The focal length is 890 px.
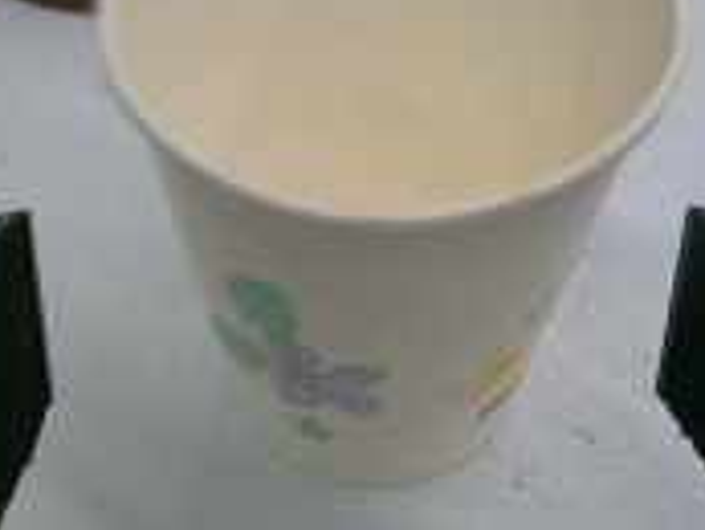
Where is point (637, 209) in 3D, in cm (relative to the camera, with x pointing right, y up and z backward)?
(6.0, 1.1, -19.5)

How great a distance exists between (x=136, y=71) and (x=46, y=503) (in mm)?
80

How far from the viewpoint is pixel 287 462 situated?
15.3cm

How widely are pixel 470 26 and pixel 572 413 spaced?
0.07m

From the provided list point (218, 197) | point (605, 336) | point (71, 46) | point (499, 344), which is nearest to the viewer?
point (218, 197)

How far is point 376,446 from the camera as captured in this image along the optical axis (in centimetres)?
13.7

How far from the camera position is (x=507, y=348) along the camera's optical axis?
12.3 cm

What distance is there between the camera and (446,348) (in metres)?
0.11

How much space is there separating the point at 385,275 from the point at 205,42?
0.05m

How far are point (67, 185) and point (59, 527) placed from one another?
0.08 meters

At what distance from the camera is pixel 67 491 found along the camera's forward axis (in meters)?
0.15

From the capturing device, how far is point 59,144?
8.18 inches

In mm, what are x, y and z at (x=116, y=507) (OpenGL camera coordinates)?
(-41, -42, -148)

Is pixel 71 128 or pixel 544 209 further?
pixel 71 128

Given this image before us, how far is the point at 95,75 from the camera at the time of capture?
0.23 metres

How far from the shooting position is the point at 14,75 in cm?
22.5

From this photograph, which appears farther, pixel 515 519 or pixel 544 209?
pixel 515 519
